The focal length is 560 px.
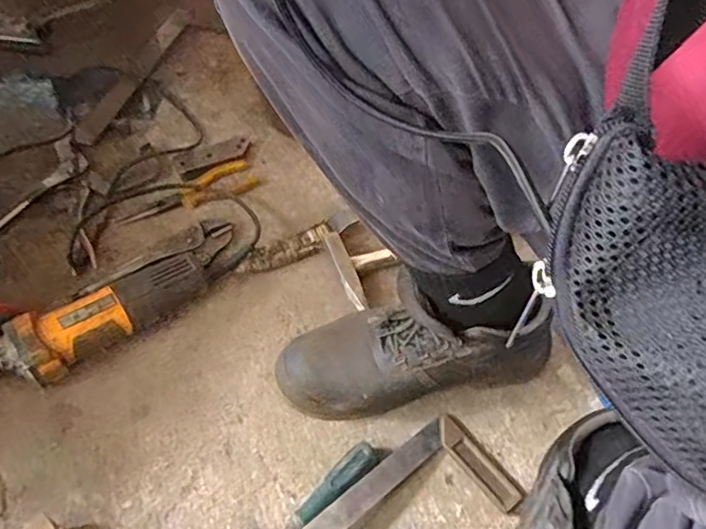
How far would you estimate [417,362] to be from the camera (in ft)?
1.841

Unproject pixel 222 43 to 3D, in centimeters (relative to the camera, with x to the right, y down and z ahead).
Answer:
(-24.1, -40.6, 102.4)

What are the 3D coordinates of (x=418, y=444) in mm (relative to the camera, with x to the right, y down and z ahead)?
(68, 189, 589)

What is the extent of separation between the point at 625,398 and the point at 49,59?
1086mm

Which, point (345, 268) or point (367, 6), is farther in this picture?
point (345, 268)

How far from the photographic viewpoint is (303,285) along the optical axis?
2.340ft

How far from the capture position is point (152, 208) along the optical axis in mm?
765

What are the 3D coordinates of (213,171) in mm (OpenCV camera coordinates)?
(-202, -135, 804)

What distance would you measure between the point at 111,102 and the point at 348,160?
2.201ft

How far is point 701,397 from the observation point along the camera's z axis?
164 millimetres

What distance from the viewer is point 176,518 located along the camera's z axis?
0.543m

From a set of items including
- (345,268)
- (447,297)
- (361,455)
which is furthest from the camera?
(345,268)

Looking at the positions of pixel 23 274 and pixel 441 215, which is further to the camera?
pixel 23 274

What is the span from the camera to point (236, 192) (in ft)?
2.611

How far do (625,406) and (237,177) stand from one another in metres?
0.701

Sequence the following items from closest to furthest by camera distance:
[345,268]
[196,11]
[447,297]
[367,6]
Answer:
[367,6] < [447,297] < [345,268] < [196,11]

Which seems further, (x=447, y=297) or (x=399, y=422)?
(x=399, y=422)

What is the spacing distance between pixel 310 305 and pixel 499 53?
44.3 centimetres

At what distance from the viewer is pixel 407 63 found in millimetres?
300

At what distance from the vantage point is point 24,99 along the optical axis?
90.3cm

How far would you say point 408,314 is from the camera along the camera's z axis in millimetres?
561

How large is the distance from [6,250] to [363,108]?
627 millimetres

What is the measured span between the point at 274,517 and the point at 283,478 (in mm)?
39
